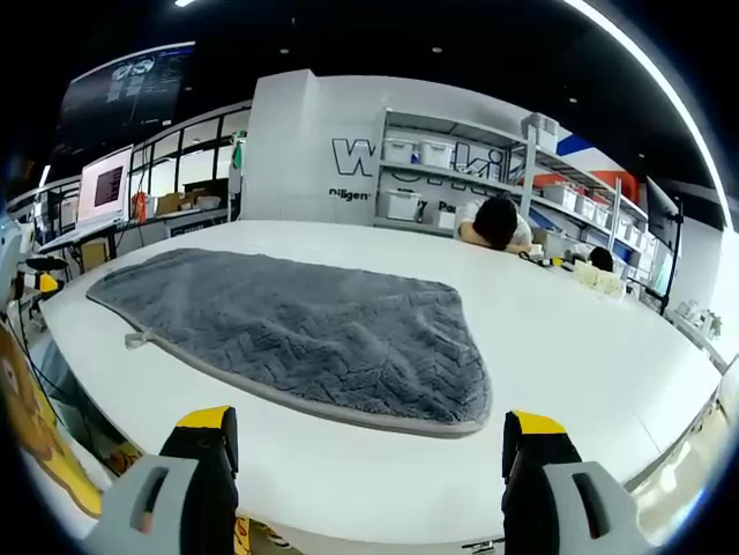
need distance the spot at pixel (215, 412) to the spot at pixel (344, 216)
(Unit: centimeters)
Somewhere around 268.3 centimeters.

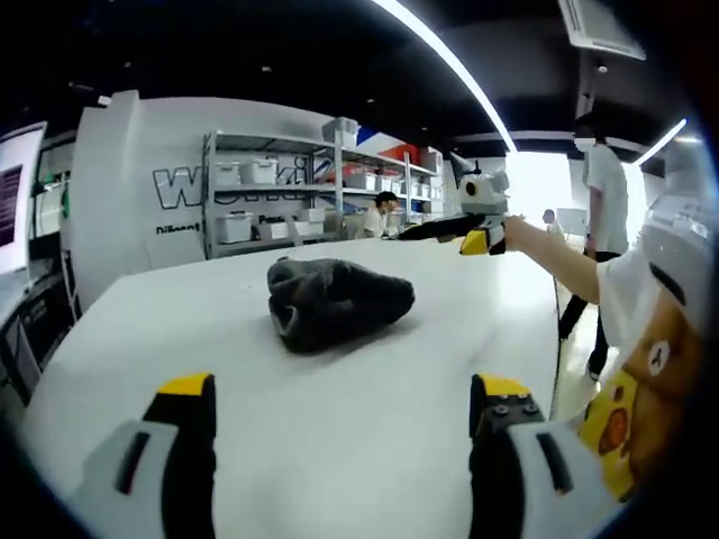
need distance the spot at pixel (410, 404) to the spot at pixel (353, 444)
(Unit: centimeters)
Somewhere around 6.5 centimeters.

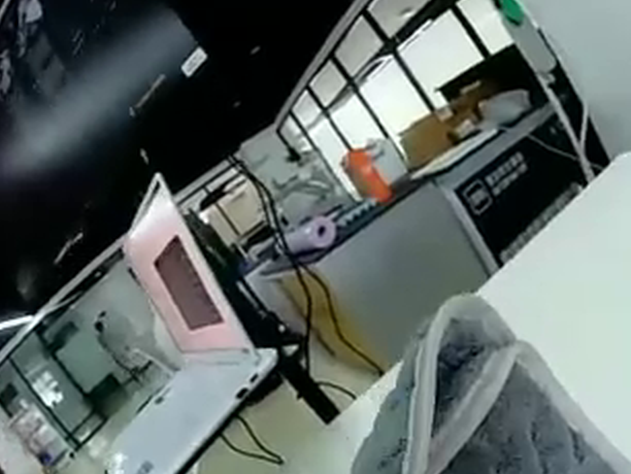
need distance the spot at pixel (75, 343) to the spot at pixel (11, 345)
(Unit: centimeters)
Somewhere around 112.2 centimeters.

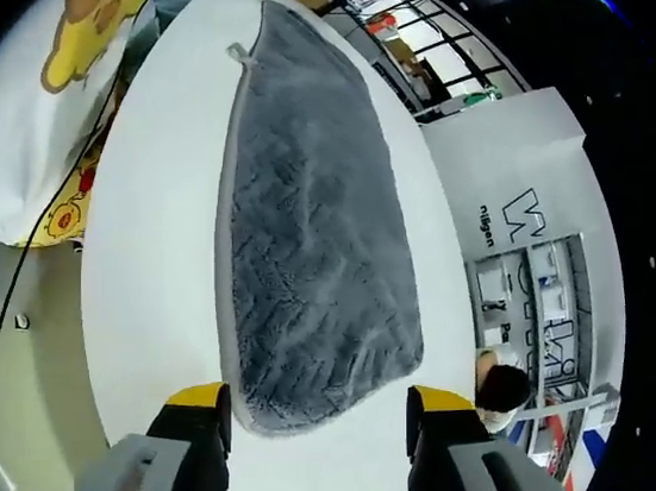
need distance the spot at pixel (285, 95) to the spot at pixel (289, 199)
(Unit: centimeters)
Somewhere around 14.4 centimeters.

